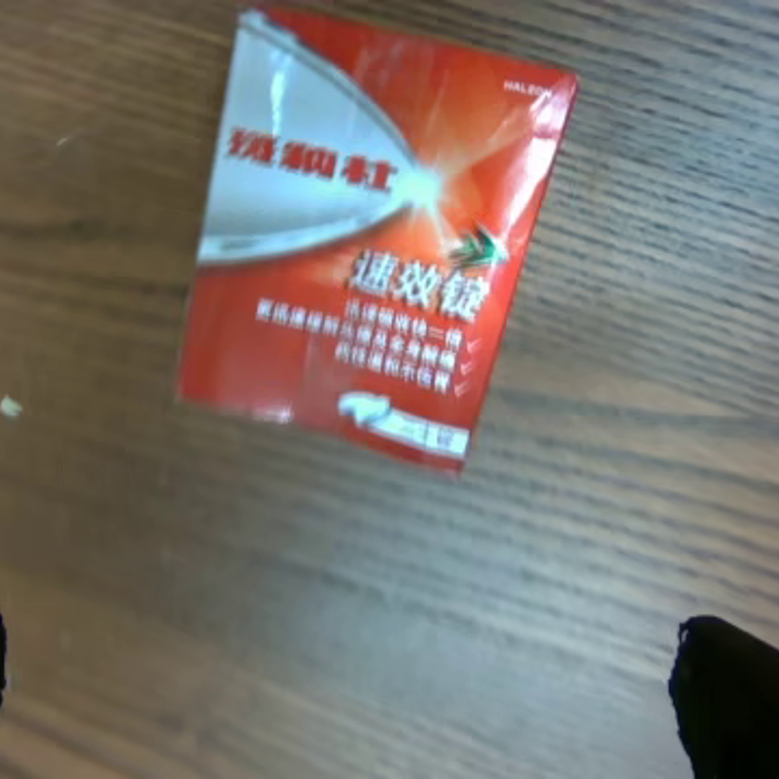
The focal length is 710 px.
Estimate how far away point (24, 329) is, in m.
0.210
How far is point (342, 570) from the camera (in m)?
0.209
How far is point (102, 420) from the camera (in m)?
0.213
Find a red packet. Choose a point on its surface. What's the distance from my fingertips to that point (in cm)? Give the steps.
Where the fingertips would meet: pixel (327, 639), depth ~ 9.5 cm
Red packet: pixel (377, 239), depth ~ 15.1 cm
Ahead = object depth - fingertip depth = 15.1 - 9.5 = 5.6 cm
Right of the fingertips ~ 1.0 cm
Down from the fingertips ~ -6.6 cm
Distance = sqrt(ahead**2 + right**2 + down**2) = sqrt(5.6**2 + 1.0**2 + (-6.6)**2) = 8.7 cm
